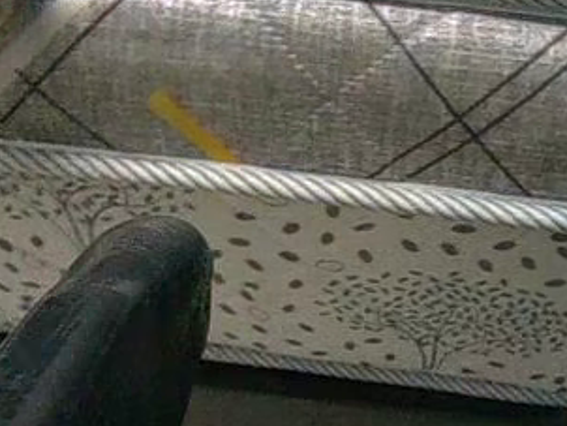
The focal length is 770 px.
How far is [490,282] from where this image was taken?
28.0 centimetres

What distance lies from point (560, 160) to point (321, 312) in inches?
5.03

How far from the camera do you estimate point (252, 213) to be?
0.27 meters

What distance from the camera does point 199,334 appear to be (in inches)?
3.92

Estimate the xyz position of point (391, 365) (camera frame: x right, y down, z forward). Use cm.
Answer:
(4.9, 7.0, 34.8)

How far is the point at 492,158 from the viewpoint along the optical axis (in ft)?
0.78

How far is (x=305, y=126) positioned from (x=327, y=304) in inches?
3.74

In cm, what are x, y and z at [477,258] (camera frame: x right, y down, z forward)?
(6.9, 1.6, 26.9)

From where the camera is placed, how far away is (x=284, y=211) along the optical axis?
27.1 centimetres

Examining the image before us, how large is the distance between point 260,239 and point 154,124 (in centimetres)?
5.6

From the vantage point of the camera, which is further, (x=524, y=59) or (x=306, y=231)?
(x=306, y=231)

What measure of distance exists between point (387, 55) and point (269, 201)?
67 mm

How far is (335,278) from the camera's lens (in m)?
0.30

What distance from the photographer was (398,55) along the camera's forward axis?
0.760ft

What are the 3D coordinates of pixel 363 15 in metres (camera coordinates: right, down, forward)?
(0.024, -0.059, 0.231)

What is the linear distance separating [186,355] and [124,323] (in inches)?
0.82

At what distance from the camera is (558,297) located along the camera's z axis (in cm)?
28.0

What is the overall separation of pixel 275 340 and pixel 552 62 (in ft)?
0.61

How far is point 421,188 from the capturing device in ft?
0.82
